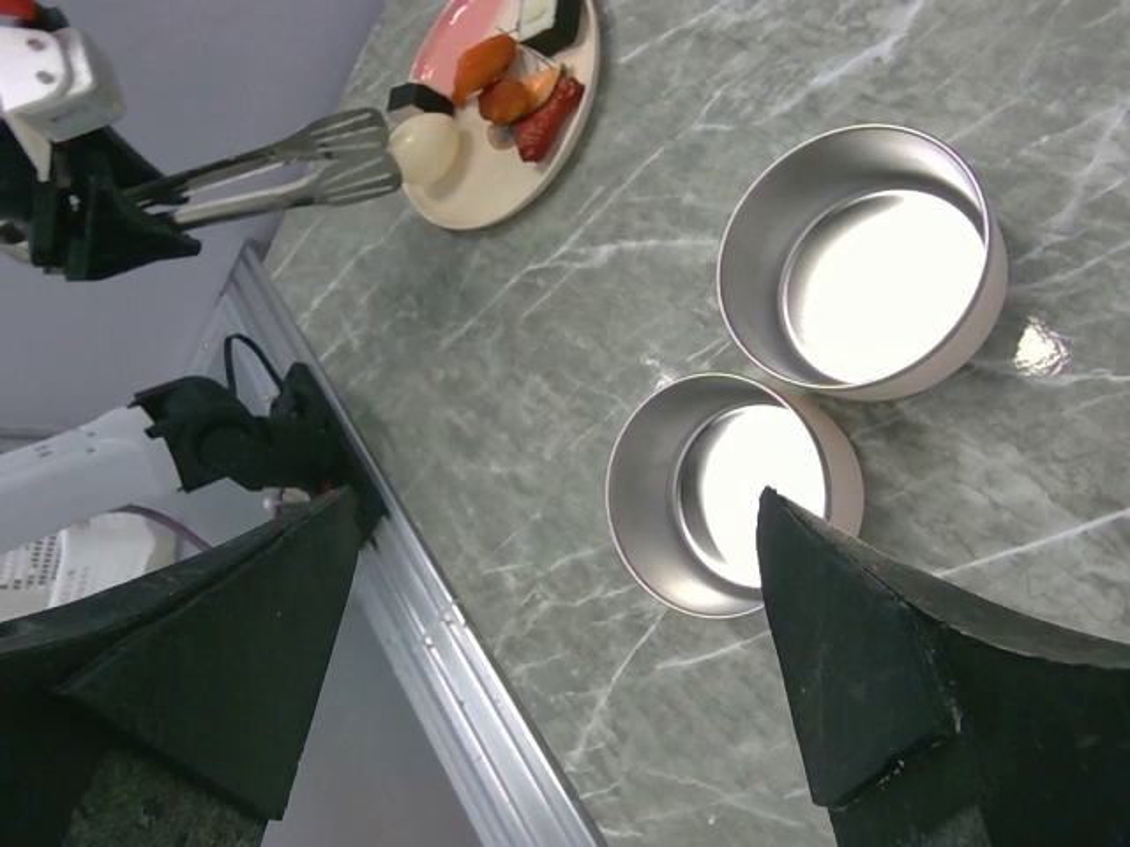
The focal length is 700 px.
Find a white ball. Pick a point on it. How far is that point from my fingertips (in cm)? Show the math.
Where the fingertips would meet: pixel (552, 505), depth ≈ 14.9 cm
White ball: pixel (426, 142), depth ≈ 51.9 cm
Forward = object depth - fingertip depth = 51.9 - 14.9 = 37.0 cm
Right of the fingertips ≈ -10.8 cm
Down from the fingertips ≈ -22.7 cm
Straight-line distance = sqrt(forward^2 + right^2 + down^2) = sqrt(37.0^2 + (-10.8)^2 + (-22.7)^2) = 44.7 cm
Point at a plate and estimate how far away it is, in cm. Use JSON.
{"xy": [488, 186], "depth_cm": 52.2}
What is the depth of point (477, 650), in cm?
49.9
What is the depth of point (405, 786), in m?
0.534
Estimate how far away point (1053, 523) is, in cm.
29.4
